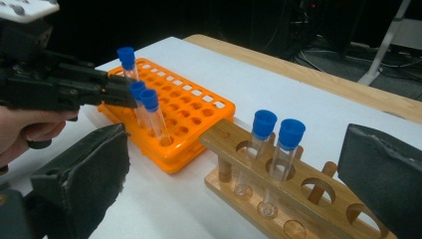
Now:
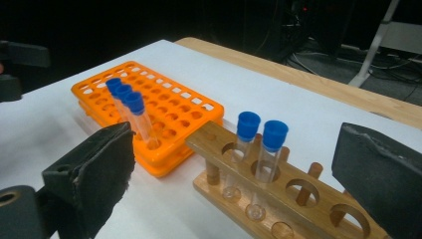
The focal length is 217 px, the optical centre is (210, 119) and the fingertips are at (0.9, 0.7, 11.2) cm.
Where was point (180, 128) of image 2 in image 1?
[192, 126]
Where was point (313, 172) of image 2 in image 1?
[327, 171]
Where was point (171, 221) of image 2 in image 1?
[183, 217]
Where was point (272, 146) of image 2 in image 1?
[289, 145]
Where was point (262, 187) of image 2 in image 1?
[276, 185]
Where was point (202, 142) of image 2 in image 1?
[216, 140]
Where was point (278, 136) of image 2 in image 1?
[294, 135]
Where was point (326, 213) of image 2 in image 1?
[343, 212]
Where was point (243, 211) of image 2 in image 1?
[255, 209]
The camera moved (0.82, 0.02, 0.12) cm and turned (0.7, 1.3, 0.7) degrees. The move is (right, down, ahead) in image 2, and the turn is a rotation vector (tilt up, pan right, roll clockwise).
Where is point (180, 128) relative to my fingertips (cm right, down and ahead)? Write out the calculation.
Same point in image 1: (192, 126)
Lens distortion: small
Without the rotation = (192, 126) rotated by (-0.7, -1.3, -0.7) degrees = (187, 129)
Parallax in x = 187 − 180 = 7 px, too small to triangulate
Depth ≈ 27.9 cm
Right of the camera ≈ -3.8 cm
Down from the camera ≈ 1.3 cm
Offset = (right, down, depth) − fingertips = (-3.8, 1.3, 27.9) − (0.9, 0.7, 11.2) = (-4.7, 0.6, 16.7) cm
Would closing now pinch that exact spot? no
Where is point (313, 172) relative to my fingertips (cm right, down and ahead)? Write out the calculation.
Same point in image 1: (327, 171)
Lens distortion: small
Without the rotation = (327, 171) rotated by (-0.7, -1.3, -0.7) degrees = (322, 172)
Parallax in x = 322 − 313 = 9 px, too small to triangulate
Depth ≈ 18.3 cm
Right of the camera = (x − centre x) × depth / focal length = (313 − 210) × 18.3 / 217 = 8.7 cm
Down from the camera = (y − centre y) × depth / focal length = (172 − 119) × 18.3 / 217 = 4.5 cm
Offset = (right, down, depth) − fingertips = (8.7, 4.5, 18.3) − (0.9, 0.7, 11.2) = (7.8, 3.8, 7.1) cm
Would closing now pinch that exact spot? no
